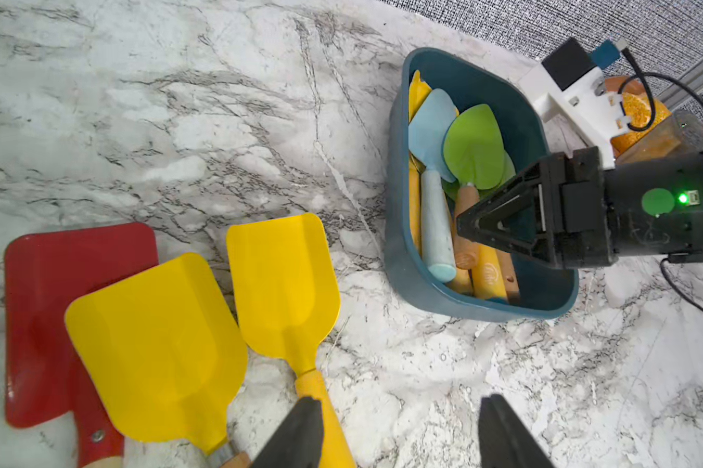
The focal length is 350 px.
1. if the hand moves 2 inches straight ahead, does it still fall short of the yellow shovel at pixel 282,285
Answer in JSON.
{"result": true}
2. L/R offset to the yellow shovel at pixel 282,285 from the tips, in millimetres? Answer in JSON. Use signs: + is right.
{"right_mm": -73}
